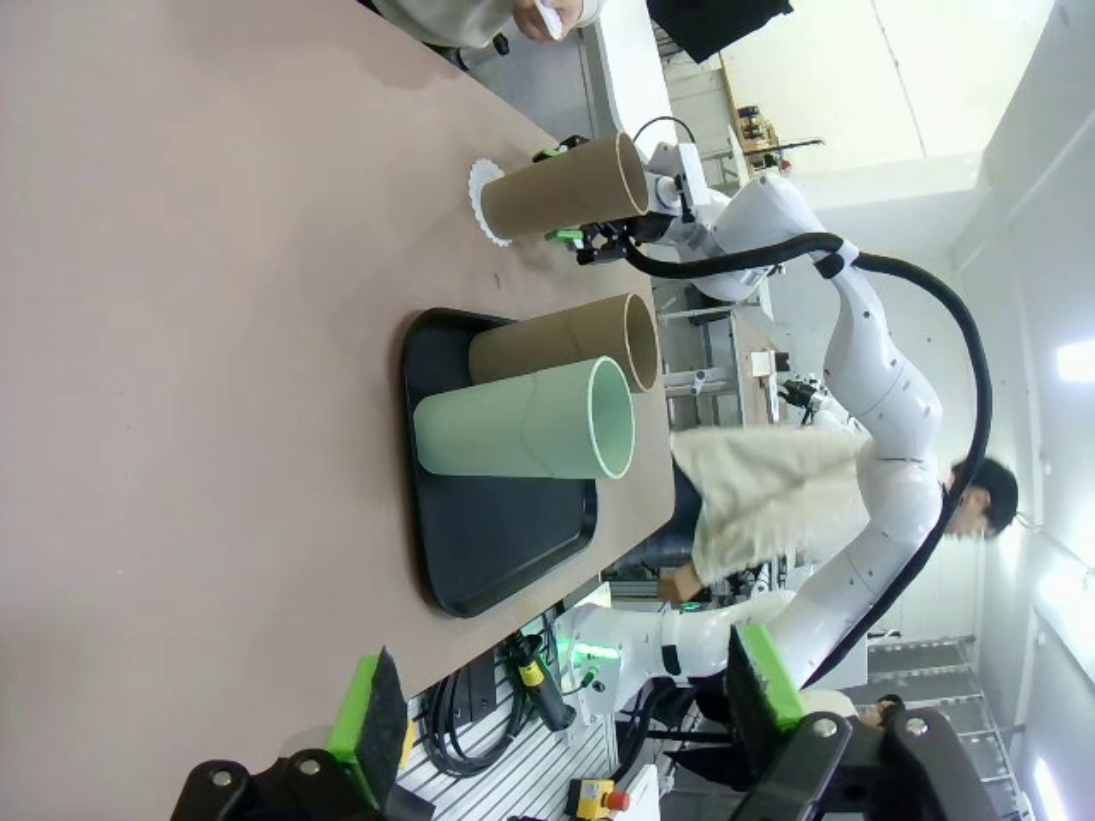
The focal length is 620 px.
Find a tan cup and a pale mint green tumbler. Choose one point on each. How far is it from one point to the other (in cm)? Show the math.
Tan cup: at (613, 325), depth ≈ 48.5 cm
Pale mint green tumbler: at (560, 423), depth ≈ 40.7 cm
Offset in the image plane ≈ 8.8 cm
Depth offset = 48.5 − 40.7 = 7.8 cm
Straight-line distance = √(offset in the image plane² + depth offset²) = √(8.8² + 7.8²) = 11.8 cm
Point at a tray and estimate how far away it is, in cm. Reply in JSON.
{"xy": [491, 534], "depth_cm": 57.2}
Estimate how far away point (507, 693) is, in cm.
82.5
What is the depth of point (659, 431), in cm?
108.4
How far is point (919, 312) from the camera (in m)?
4.62
